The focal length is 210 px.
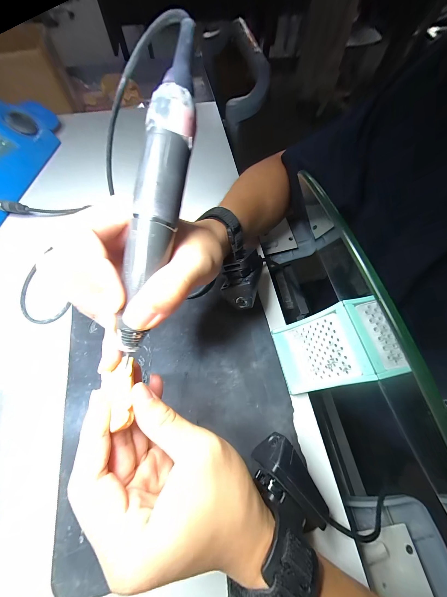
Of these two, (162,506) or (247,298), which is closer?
(162,506)

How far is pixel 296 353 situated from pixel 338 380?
5.1cm

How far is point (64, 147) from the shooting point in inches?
17.73

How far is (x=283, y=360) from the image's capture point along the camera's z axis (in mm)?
267

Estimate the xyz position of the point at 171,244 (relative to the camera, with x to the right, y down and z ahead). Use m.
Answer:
(-0.031, -0.033, 0.131)

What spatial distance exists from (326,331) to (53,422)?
0.306 meters

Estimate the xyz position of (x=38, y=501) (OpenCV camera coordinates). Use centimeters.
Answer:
(-17.6, 19.2, 20.3)

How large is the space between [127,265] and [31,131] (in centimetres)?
47.6

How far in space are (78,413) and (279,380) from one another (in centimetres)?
22.4

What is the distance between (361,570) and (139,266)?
0.993ft

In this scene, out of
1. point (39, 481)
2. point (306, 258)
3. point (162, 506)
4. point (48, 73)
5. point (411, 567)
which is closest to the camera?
point (162, 506)

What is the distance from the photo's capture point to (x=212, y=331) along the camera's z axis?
26.4 cm

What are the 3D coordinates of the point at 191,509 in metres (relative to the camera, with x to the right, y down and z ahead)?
(-0.017, 0.112, 0.114)

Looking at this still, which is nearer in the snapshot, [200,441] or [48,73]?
[200,441]

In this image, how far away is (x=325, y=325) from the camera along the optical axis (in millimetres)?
232

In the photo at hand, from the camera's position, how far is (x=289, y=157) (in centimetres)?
31.0

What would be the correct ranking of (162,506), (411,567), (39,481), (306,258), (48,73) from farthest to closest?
(48,73), (306,258), (411,567), (39,481), (162,506)

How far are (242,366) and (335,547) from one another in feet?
0.584

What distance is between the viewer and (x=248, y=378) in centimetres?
24.8

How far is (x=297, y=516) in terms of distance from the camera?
6.23 inches

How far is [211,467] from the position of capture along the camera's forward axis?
0.125 m

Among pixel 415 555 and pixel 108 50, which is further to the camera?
pixel 108 50

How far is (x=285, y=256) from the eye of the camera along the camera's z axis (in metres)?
0.429
